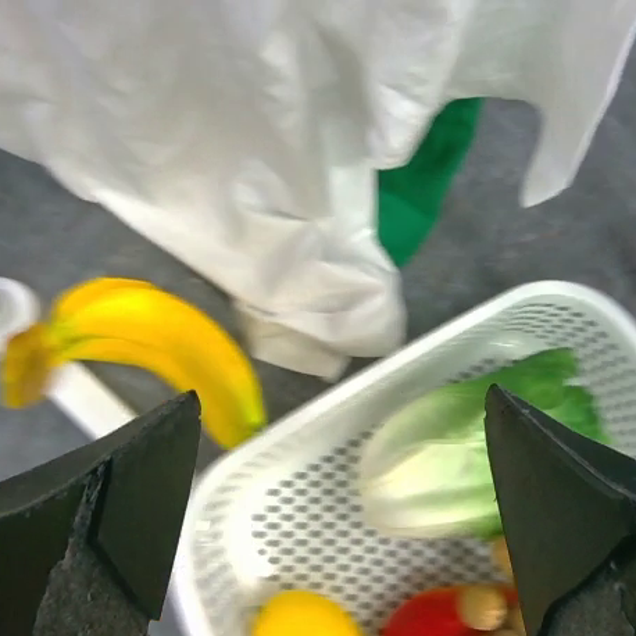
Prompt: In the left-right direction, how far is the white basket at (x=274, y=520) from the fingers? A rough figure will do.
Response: 5 cm to the left.

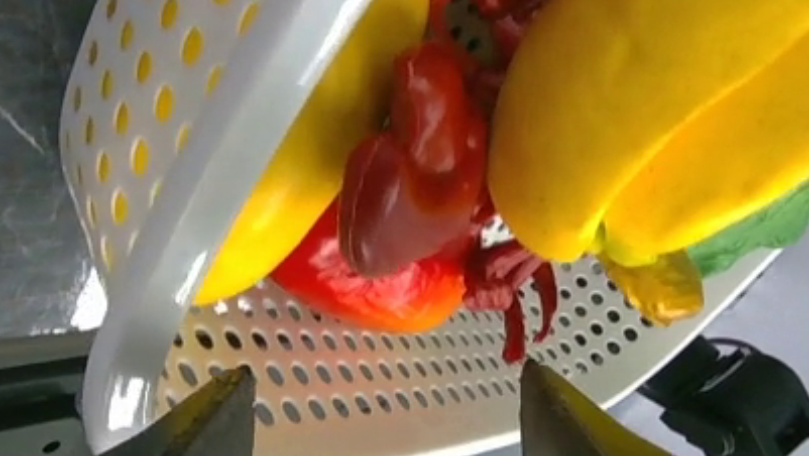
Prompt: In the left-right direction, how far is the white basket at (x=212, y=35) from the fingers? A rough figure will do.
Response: 3 cm to the left.

